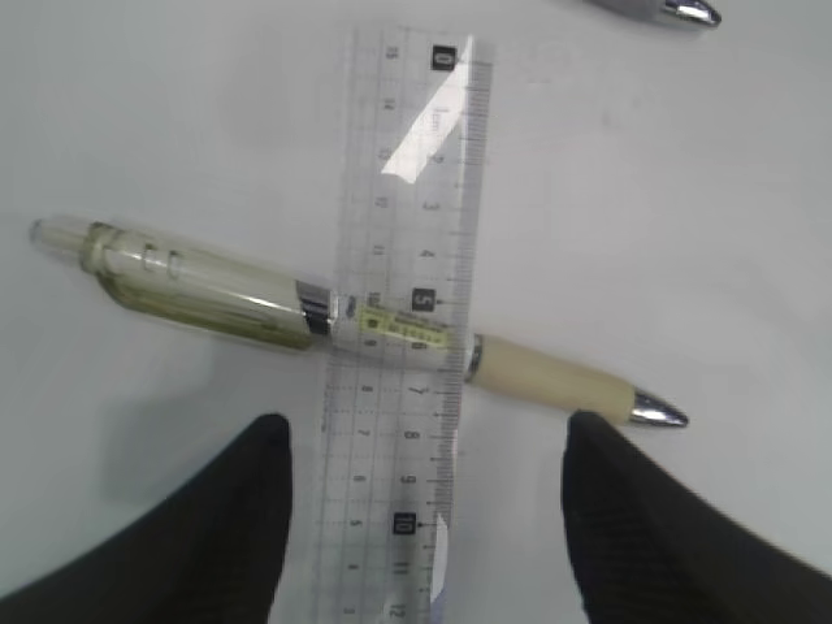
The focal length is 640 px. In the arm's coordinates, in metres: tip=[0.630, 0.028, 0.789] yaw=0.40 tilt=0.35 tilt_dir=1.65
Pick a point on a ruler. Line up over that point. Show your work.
Ruler: at (420, 85)
Where the gripper would land: (417, 429)
Gap right in the image ≈ 0.000 m
Gap up in the image ≈ 0.074 m
Image right, in the arm's axes = (cos(yaw), sin(yaw)) = (cos(0.40), sin(0.40)) = (0.921, 0.389)
Image up, in the arm's axes = (-sin(yaw), cos(yaw)) = (-0.389, 0.921)
Move = gap right × image right + gap up × image up = 0.000 × (0.921, 0.389) + 0.074 × (-0.389, 0.921) = (-0.029, 0.068) m
Goal = tip + move = (0.630, 0.028) + (-0.029, 0.068) = (0.601, 0.096) m
Distance to move = √((-0.029)² + 0.068²) = 0.074 m
Lined up before the move (within 0.02 m)? 0.074 ≥ 0.02, so no
